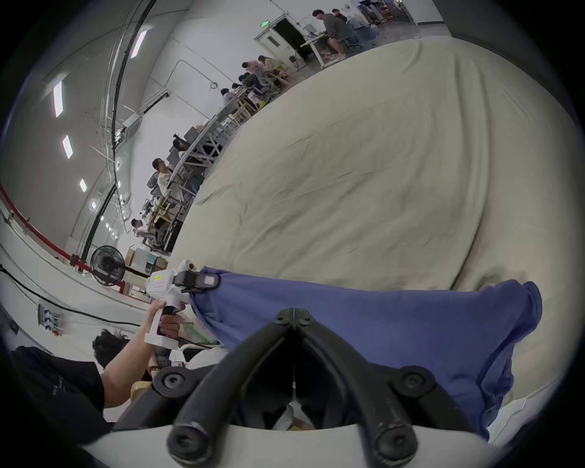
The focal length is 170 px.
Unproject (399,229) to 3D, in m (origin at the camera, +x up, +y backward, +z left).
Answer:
(0.006, -0.194, -0.137)

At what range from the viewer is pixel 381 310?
6.61 inches

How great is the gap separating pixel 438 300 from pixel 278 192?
0.376 meters

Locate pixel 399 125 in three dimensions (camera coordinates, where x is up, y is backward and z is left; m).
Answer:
(0.210, -0.251, -0.207)

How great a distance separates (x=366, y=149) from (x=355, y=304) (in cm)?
27.1

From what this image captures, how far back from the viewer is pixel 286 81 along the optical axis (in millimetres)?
3609

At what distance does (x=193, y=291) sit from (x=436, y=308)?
0.425 metres

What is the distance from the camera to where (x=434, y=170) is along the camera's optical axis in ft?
0.600

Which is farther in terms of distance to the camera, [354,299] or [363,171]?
[363,171]

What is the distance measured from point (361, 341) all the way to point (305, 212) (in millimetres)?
234

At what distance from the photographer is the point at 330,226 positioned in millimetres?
270

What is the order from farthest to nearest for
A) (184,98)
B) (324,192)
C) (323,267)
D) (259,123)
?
(184,98) > (259,123) > (324,192) > (323,267)

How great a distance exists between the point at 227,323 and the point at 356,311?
24.4cm

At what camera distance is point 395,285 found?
172 mm

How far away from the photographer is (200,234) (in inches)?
26.33

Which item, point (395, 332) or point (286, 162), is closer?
point (395, 332)

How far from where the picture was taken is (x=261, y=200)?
0.448 m

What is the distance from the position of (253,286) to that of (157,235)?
4.451m

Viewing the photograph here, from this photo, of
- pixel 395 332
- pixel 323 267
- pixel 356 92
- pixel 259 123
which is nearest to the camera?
pixel 395 332

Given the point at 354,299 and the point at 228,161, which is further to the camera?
the point at 228,161

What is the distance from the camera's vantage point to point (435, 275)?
0.475 ft

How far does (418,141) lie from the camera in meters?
0.214

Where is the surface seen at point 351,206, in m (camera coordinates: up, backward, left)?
(0.044, -0.259, -0.093)
